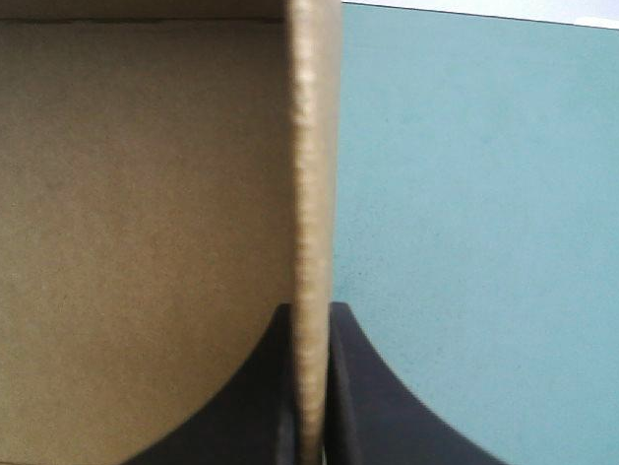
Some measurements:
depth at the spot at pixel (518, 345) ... 41.1 cm
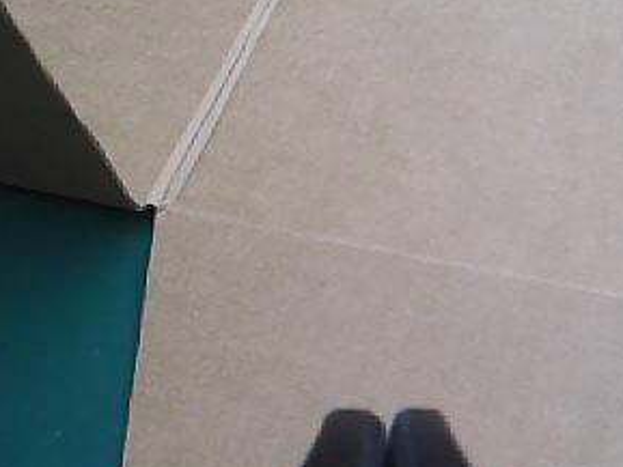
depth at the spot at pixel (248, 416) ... 25.2 cm
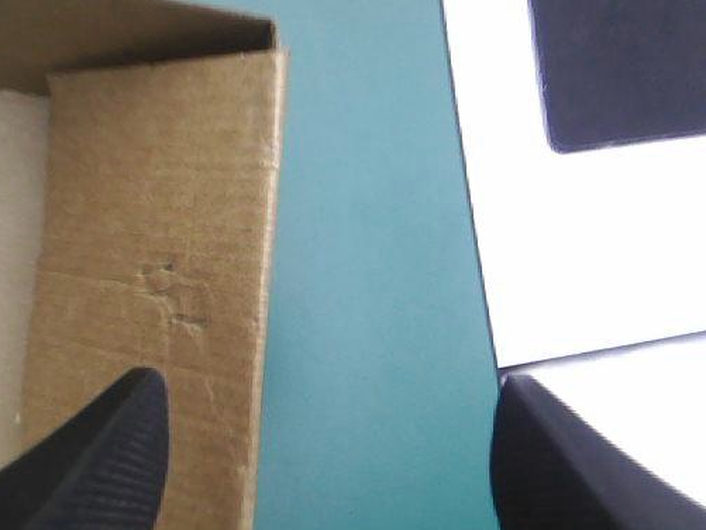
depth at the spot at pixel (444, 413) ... 31.4 cm
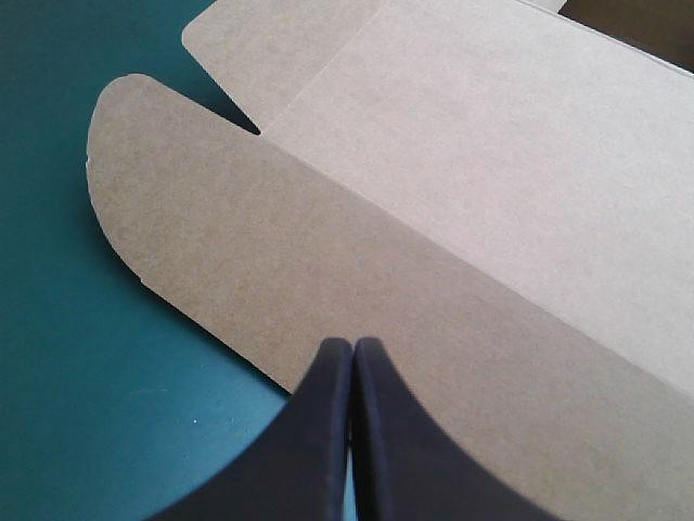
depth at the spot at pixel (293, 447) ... 7.6 cm
